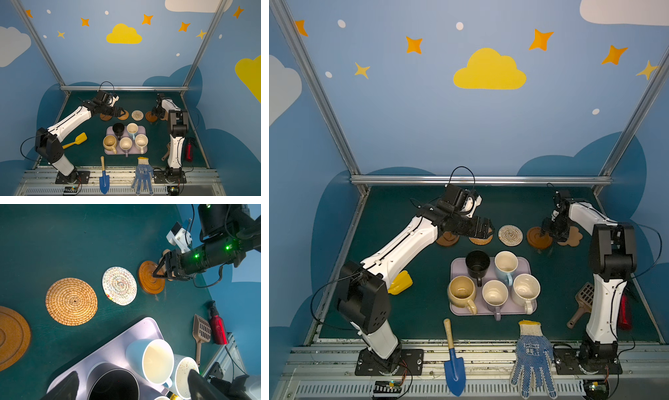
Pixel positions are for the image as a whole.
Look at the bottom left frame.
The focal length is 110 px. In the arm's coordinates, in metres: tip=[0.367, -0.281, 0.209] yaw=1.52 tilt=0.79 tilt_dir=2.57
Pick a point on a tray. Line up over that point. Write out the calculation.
Tray: pixel (113, 344)
Spot straight below the gripper: (94, 349)
Gap right in the picture: about 0.047 m
Gap up in the picture: about 0.008 m
Picture right, in the arm's axes = (cos(yaw), sin(yaw)) = (cos(1.52), sin(1.52)) = (0.051, 0.999)
Picture up, in the arm's axes = (-sin(yaw), cos(yaw)) = (-0.999, 0.051)
Move = gap right * picture right + gap up * picture up = 0.047 * (0.051, 0.999) + 0.008 * (-0.999, 0.051) = (-0.006, 0.047) m
New position = tip + move = (0.367, -0.281) + (-0.006, 0.047) = (0.361, -0.234) m
Distance to move = sqrt((-0.006)^2 + 0.047^2) = 0.047 m
Lined up already (within 0.02 m)? 0.047 >= 0.02, so no
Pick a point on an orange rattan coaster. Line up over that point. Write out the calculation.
Orange rattan coaster: pixel (71, 301)
Spot straight below the gripper: (94, 349)
Gap right in the picture: about -0.058 m
Gap up in the picture: about 0.103 m
Picture right, in the arm's axes = (cos(yaw), sin(yaw)) = (cos(1.52), sin(1.52)) = (0.051, 0.999)
Picture up, in the arm's axes = (-sin(yaw), cos(yaw)) = (-0.999, 0.051)
Move = gap right * picture right + gap up * picture up = -0.058 * (0.051, 0.999) + 0.103 * (-0.999, 0.051) = (-0.106, -0.053) m
New position = tip + move = (0.367, -0.281) + (-0.106, -0.053) = (0.261, -0.334) m
Distance to move = sqrt((-0.106)^2 + (-0.053)^2) = 0.119 m
Lined up already (within 0.02 m)? 0.119 >= 0.02, so no
